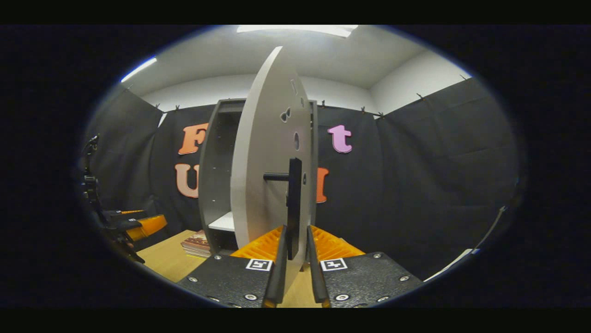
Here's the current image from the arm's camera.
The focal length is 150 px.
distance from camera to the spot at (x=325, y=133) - 108.4 cm
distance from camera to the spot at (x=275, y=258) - 8.3 cm
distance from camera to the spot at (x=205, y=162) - 44.8 cm
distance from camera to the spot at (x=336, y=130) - 108.8 cm
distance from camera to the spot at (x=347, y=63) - 150.4 cm
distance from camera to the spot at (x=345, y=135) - 108.6 cm
